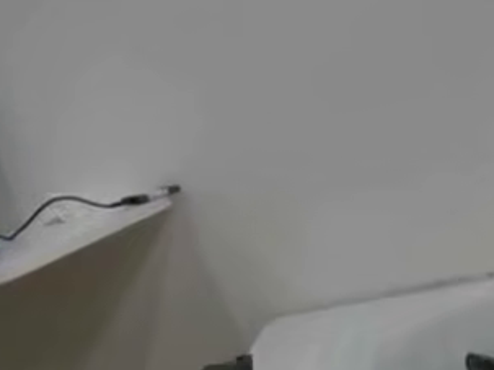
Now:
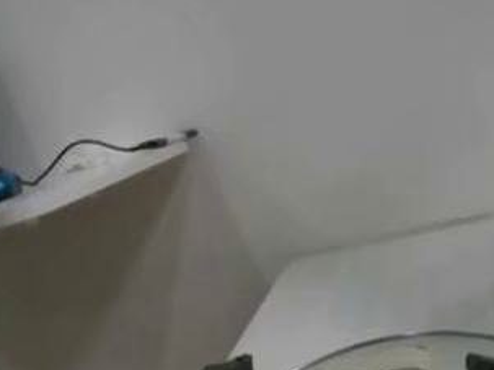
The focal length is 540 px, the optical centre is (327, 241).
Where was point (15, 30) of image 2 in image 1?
[2, 82]
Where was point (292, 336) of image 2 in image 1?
out of view
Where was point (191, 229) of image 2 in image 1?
[171, 284]
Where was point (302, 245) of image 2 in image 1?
[283, 303]
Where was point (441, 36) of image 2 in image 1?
[424, 101]
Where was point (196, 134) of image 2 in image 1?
[179, 190]
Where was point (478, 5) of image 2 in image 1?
[461, 73]
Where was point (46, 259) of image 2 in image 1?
[21, 311]
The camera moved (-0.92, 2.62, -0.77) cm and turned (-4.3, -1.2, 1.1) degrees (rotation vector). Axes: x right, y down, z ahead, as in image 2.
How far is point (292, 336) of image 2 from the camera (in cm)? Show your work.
Same point in image 1: out of view, so can't triangulate
Depth ~ 56.8 cm
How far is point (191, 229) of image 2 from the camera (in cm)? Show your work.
Same point in image 1: (171, 284)
Lens distortion: small
With the camera's turn undone = (171, 284) rotated by (4.3, 1.2, -1.1) degrees = (184, 246)
Shift in y = 246 - 229 = 17 px
Pixels from centre = 246 - 241 = 5 px
Depth = (focal length * move down - pixels from centre * move ahead) / shift = (540 * 2.62 - 5 * (-0.77)) / 17 = (1414.8 - (-3.85)) / 17 = 1418.65 / 17 = 83.5 cm
